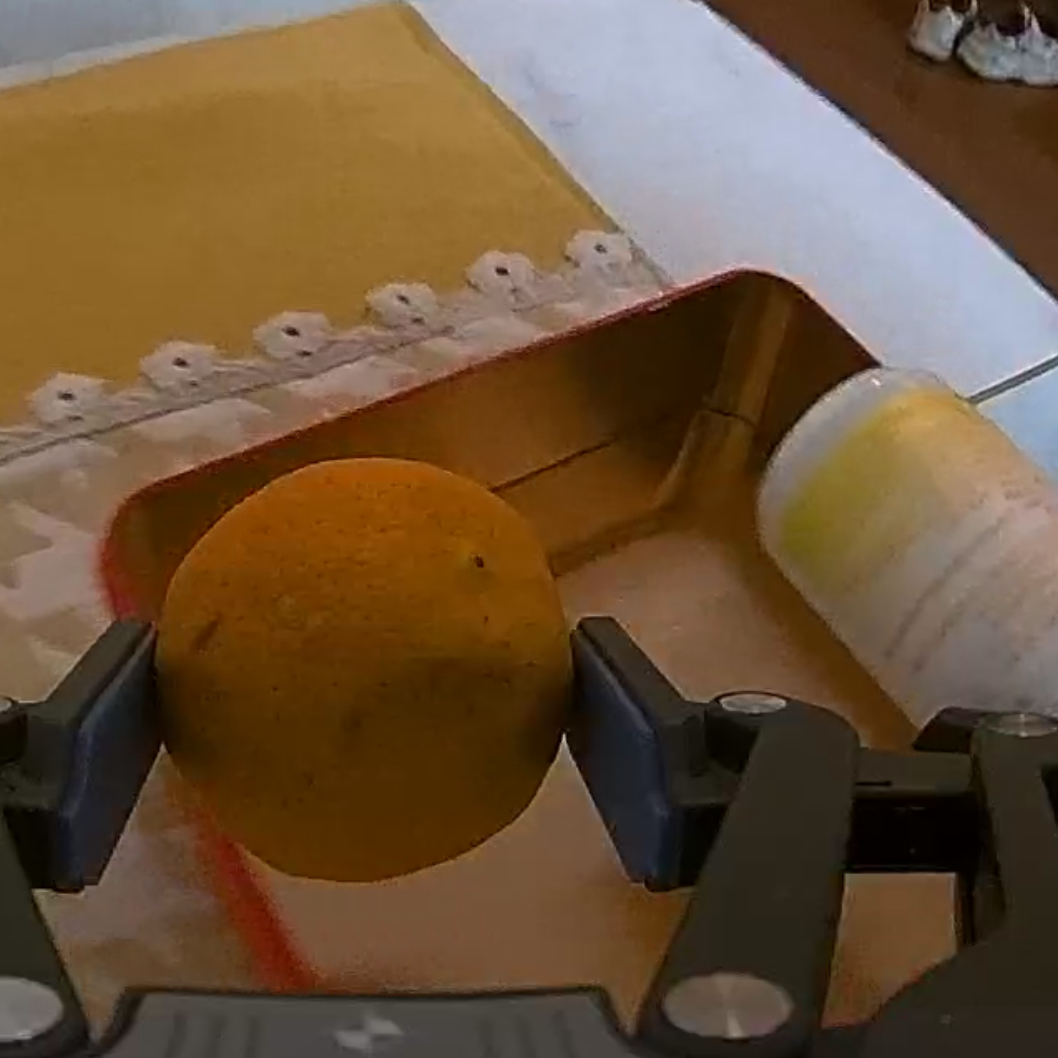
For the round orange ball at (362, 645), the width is 4.6cm.
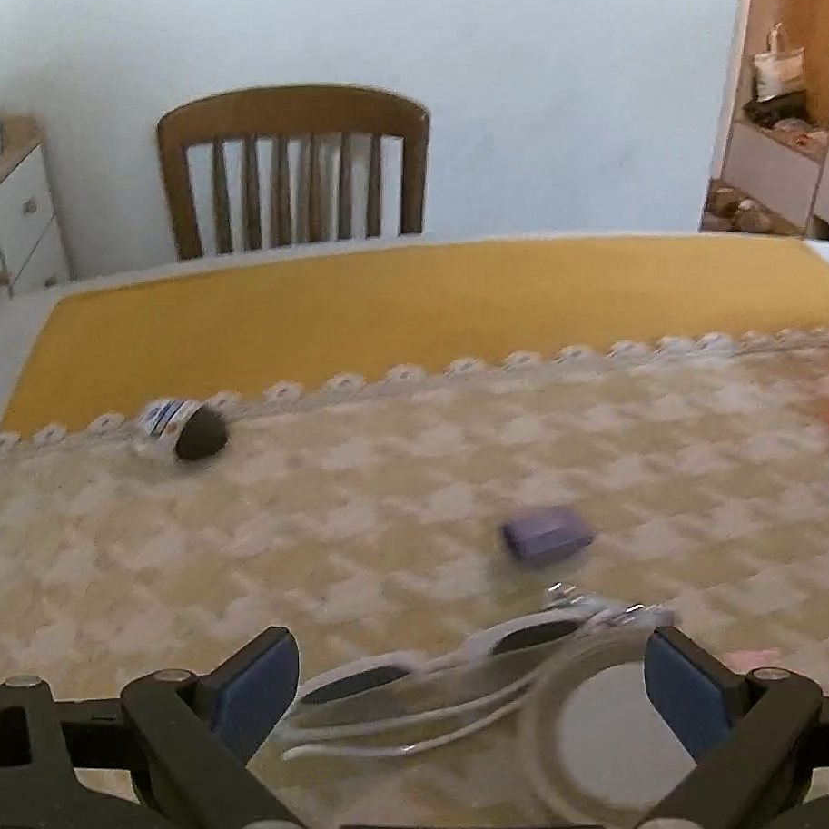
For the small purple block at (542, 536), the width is 2.3cm.
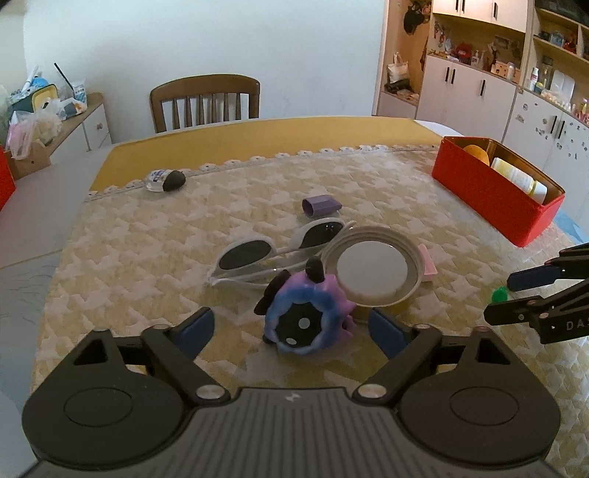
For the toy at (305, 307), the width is 4.9cm.
